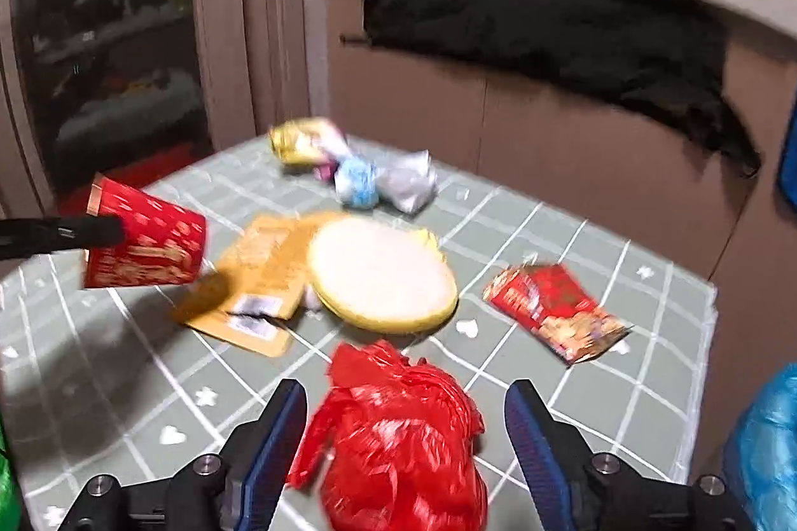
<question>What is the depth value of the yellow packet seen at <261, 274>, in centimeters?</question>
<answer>28.4 centimeters</answer>
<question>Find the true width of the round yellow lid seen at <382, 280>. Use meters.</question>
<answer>0.103 meters</answer>
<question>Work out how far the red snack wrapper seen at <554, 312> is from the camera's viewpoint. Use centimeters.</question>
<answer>25.3 centimeters</answer>
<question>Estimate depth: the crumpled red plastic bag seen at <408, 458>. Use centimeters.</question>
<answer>13.4 centimeters</answer>
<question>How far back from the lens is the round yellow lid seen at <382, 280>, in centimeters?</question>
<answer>24.7 centimeters</answer>
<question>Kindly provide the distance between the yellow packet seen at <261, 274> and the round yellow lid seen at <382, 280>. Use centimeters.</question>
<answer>10.2 centimeters</answer>
